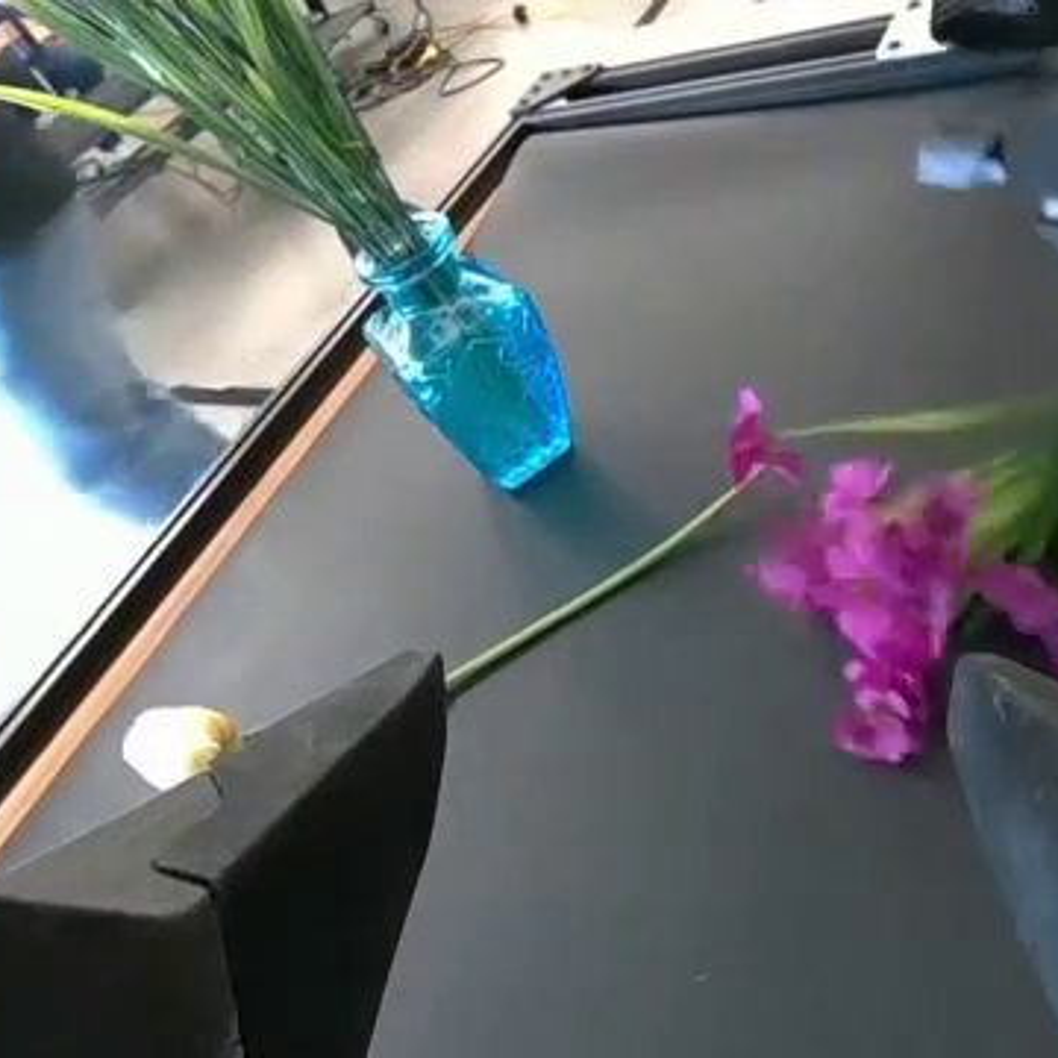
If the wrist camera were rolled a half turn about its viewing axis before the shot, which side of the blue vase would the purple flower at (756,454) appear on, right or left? Left.
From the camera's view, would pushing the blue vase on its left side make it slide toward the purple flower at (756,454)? Yes.
